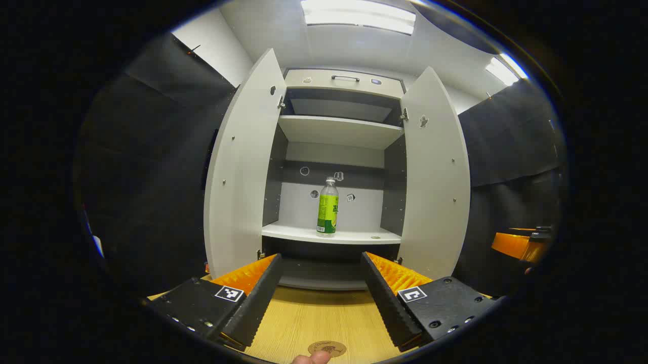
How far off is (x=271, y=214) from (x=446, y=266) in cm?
58.1

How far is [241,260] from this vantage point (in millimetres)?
291

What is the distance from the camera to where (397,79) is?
537mm

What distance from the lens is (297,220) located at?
0.710m

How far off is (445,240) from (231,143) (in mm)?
477

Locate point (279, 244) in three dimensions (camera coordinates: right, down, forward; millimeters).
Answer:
(-198, 312, 668)

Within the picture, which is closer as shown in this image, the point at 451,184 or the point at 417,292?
the point at 417,292

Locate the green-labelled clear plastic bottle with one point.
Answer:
[327, 207]

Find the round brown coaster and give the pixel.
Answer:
(327, 348)

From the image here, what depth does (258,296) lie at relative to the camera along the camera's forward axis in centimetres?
7.5

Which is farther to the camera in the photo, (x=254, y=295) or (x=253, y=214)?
(x=253, y=214)

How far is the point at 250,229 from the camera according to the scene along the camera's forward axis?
355mm

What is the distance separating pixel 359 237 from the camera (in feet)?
1.611

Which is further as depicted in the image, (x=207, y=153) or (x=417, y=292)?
(x=207, y=153)

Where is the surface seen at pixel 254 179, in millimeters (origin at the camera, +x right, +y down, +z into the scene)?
(-170, -13, 373)

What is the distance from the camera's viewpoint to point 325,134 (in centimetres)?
63.8

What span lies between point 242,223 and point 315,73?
2.249 ft

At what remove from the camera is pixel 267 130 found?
16.60 inches

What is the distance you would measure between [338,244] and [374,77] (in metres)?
0.866
